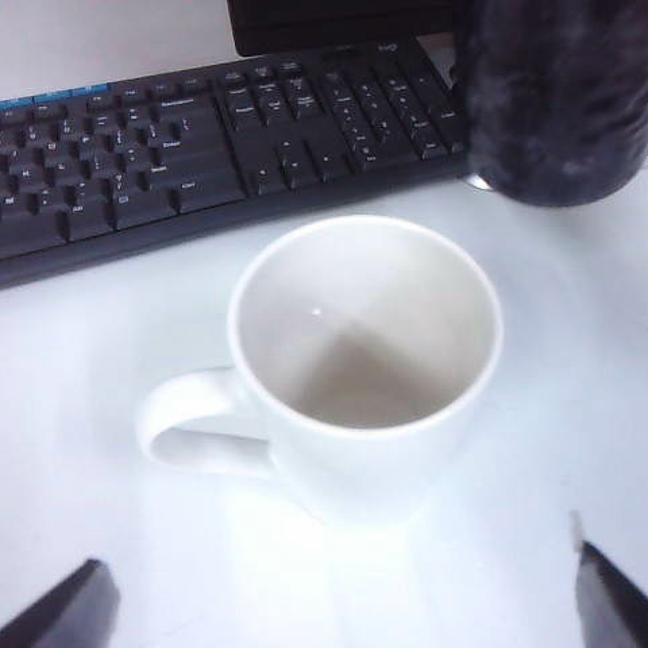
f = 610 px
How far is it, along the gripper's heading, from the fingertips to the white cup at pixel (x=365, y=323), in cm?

15.7 cm

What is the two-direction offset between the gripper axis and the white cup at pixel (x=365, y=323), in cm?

0.6 cm to the left / 4.3 cm down

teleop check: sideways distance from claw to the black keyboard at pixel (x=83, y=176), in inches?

6.8 in to the left

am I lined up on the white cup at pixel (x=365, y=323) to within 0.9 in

No

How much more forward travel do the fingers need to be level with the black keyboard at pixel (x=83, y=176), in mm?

280 mm

